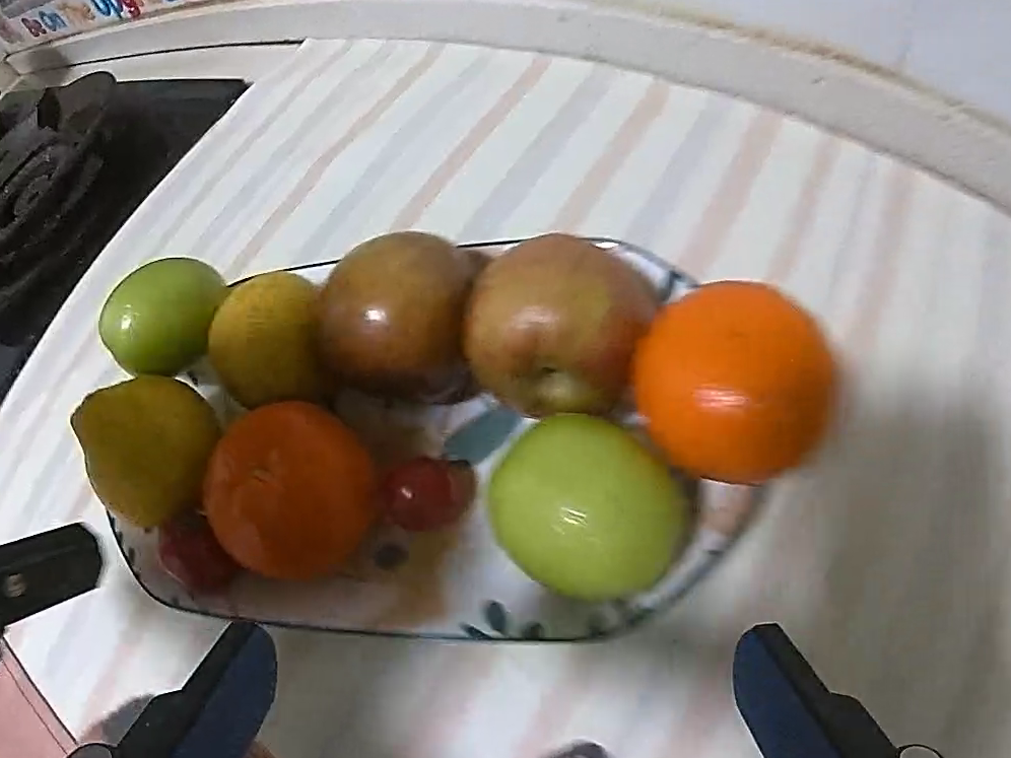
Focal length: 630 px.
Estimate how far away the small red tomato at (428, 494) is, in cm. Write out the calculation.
True size ~ 2.6 cm
Edges: (428, 457), (428, 530)
Apparent size = 530 - 457 = 73 px
Distance from the camera = focal length * true size / apparent size = 630 * 2.6 / 73 = 22.4 cm
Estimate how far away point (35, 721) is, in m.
0.248
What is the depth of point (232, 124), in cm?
38.9
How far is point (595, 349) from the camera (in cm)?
19.2
